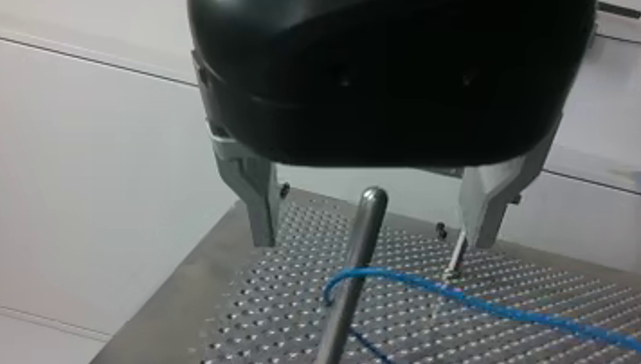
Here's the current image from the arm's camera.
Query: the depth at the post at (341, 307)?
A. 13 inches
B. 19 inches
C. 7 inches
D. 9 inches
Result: D
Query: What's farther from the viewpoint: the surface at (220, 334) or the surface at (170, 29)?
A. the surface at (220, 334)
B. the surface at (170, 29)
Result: B
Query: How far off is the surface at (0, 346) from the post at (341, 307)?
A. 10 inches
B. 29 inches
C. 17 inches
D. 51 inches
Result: D
